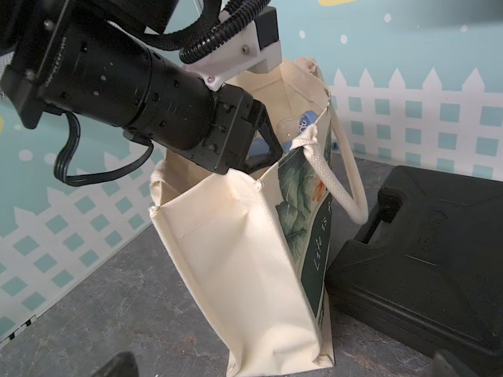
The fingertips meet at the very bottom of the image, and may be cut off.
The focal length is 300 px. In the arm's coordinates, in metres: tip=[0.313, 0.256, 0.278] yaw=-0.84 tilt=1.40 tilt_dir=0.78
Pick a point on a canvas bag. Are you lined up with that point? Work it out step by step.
Canvas bag: at (243, 229)
Going straight down, the gripper lands: below the image
Error right in the image ~ -0.056 m
Error up in the image ~ 0.149 m
Image right, in the arm's axes = (cos(yaw), sin(yaw)) = (cos(-0.84), sin(-0.84)) = (0.667, -0.745)
Image up, in the arm's axes = (-sin(yaw), cos(yaw)) = (0.745, 0.667)
Move = error right * image right + error up * image up = -0.056 * (0.667, -0.745) + 0.149 * (0.745, 0.667) = (0.074, 0.141) m
Goal = tip + move = (0.313, 0.256) + (0.074, 0.141) = (0.387, 0.397) m
Length of the move = sqrt(0.074**2 + 0.141**2) = 0.159 m
Lined up (within 0.02 m)? 0.159 >= 0.02, so no
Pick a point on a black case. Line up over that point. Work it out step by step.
Black case: at (433, 283)
Going straight down, the gripper lands: below the image
Error right in the image ~ 0.109 m
Error up in the image ~ 0.167 m
Image right, in the arm's axes = (cos(yaw), sin(yaw)) = (cos(-0.84), sin(-0.84)) = (0.667, -0.745)
Image up, in the arm's axes = (-sin(yaw), cos(yaw)) = (0.745, 0.667)
Move = error right * image right + error up * image up = 0.109 * (0.667, -0.745) + 0.167 * (0.745, 0.667) = (0.197, 0.030) m
Goal = tip + move = (0.313, 0.256) + (0.197, 0.030) = (0.510, 0.286) m
Length of the move = sqrt(0.197**2 + 0.030**2) = 0.199 m
Lined up before moving (within 0.02 m)? 0.199 >= 0.02, so no
